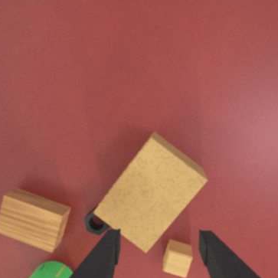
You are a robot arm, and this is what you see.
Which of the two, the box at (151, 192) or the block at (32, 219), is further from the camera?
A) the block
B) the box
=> A)
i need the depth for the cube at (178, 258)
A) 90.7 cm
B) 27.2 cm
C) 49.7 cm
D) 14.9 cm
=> B)
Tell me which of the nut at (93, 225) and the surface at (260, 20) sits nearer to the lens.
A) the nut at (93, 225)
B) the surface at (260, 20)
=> B)
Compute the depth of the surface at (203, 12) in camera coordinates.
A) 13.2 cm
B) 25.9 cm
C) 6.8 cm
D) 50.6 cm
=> B)
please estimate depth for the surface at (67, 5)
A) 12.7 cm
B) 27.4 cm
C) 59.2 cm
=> B)
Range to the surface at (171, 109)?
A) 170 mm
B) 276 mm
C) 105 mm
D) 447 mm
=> B)
